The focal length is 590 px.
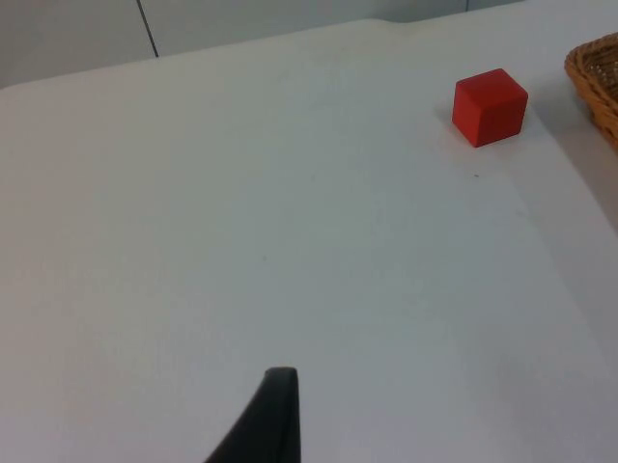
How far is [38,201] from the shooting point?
58.1cm

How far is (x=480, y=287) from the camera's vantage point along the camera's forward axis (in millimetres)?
471

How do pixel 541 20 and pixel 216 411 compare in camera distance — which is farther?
pixel 541 20

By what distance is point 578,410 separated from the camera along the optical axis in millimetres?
400

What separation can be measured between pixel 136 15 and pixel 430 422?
0.560 m

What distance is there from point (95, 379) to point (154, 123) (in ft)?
1.005

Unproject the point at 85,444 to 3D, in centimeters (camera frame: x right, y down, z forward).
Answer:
(-15.7, 14.0, 41.4)

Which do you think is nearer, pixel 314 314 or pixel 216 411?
pixel 216 411

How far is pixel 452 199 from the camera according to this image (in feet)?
1.758

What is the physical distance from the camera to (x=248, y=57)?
28.21 inches

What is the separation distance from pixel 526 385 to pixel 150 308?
0.964 ft

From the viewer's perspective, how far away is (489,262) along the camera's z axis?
1.596ft

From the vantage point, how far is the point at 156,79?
2.305 ft

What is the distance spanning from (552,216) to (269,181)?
25.7 cm

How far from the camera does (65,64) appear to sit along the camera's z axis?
72.0cm

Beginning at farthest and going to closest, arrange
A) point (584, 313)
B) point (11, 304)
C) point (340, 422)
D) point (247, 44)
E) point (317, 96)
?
point (247, 44), point (317, 96), point (11, 304), point (584, 313), point (340, 422)

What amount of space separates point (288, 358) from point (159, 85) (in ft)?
1.317

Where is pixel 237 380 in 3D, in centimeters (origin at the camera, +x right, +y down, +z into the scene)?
(-5.6, 10.2, 43.6)

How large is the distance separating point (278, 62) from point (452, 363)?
16.98 inches

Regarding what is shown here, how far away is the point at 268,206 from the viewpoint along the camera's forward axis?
550mm

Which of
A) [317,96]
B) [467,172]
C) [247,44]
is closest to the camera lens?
[467,172]

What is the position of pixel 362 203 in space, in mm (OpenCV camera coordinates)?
(46, -36, 543)

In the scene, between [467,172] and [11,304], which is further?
[467,172]
